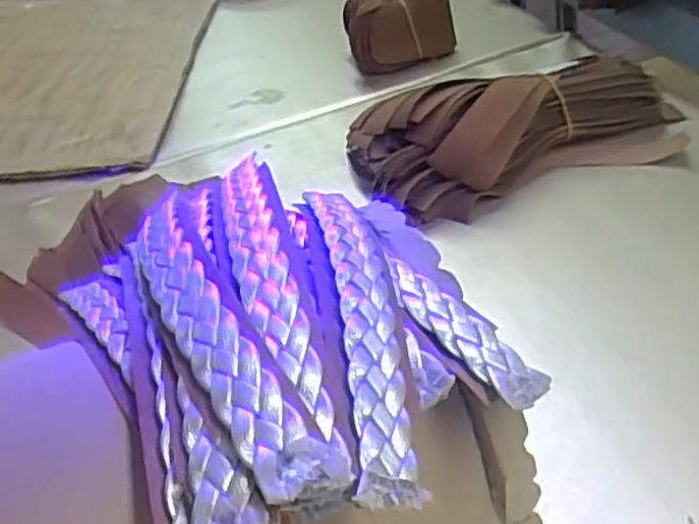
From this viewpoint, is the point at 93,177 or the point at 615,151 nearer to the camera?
the point at 615,151

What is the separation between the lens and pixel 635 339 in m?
0.330

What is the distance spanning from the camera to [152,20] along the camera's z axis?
64.2cm

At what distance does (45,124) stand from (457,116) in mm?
287

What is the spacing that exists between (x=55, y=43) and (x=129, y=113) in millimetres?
146

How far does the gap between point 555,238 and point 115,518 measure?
27.0cm

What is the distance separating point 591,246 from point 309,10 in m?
0.331

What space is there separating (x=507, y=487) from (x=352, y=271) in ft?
0.219

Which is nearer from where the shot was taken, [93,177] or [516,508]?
[516,508]

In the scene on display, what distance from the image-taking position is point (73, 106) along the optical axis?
53.3 centimetres

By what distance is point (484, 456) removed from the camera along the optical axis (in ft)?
0.621

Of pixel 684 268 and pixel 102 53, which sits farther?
pixel 102 53

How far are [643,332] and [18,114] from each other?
0.426 meters

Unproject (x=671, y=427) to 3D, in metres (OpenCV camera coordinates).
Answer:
(0.126, 0.065, 0.291)

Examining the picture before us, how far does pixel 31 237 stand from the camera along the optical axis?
427 mm

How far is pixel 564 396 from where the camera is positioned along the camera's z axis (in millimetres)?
302

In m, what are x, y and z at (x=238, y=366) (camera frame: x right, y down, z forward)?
(-0.022, 0.021, 0.153)

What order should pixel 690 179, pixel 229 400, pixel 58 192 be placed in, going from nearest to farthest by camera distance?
pixel 229 400 → pixel 690 179 → pixel 58 192

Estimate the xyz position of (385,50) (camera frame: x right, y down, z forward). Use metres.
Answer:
(0.025, -0.147, 0.530)

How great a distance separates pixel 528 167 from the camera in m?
0.409

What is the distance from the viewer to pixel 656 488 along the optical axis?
10.61 inches

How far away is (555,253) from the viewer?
0.367 m

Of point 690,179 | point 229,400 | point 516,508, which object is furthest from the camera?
point 690,179
